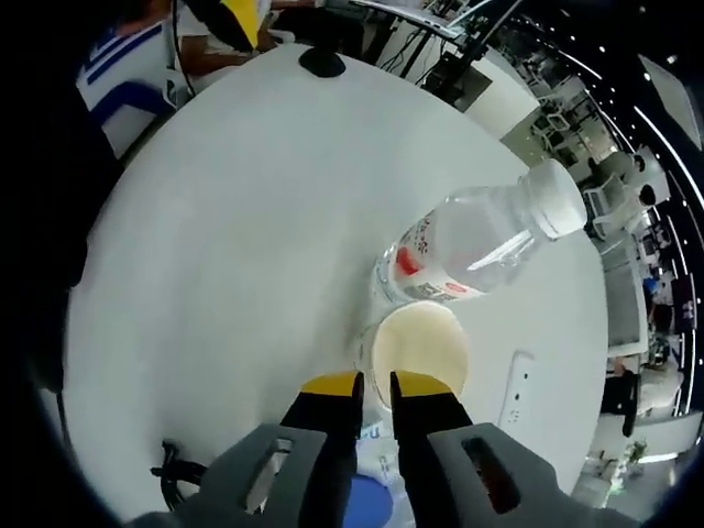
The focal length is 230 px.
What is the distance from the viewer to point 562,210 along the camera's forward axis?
7.2 centimetres

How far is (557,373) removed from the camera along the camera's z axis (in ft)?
1.00

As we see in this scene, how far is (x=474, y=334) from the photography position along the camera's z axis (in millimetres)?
254

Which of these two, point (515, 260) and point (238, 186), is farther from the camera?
point (238, 186)

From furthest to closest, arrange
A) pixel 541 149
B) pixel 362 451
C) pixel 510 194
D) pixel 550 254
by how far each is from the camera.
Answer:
pixel 541 149 > pixel 550 254 > pixel 362 451 > pixel 510 194

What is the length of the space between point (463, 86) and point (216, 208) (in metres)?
1.90

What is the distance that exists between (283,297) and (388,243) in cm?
12.0

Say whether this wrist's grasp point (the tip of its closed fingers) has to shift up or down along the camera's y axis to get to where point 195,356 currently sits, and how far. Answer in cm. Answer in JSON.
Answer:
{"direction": "down", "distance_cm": 2.1}

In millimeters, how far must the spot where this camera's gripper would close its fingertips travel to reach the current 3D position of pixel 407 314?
33

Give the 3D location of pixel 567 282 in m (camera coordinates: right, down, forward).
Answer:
(0.441, 0.029, 0.390)

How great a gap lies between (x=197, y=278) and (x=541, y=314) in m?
0.48

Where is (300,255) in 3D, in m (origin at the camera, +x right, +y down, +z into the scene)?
(-0.065, -0.012, 0.210)

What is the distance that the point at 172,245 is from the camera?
0.537ft

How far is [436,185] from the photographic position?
298 millimetres

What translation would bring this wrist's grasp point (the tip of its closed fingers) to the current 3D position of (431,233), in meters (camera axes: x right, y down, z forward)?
(0.023, -0.075, 0.002)

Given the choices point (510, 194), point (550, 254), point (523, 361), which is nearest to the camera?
point (510, 194)

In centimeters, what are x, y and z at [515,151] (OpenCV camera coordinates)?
(168.0, -137.6, 209.4)

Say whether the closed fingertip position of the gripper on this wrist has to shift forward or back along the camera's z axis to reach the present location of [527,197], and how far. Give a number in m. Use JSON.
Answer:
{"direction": "back", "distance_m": 0.046}

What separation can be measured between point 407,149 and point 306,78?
0.21m

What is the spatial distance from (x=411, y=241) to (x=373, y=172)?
0.511 ft

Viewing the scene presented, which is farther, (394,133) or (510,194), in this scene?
(394,133)

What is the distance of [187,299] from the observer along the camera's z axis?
16.0 cm

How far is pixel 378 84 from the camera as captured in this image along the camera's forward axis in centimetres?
33.5

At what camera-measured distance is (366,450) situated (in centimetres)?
16.6

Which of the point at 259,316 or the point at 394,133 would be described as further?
the point at 394,133

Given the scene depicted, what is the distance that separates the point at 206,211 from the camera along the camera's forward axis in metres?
0.18

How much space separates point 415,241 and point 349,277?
9.4 centimetres
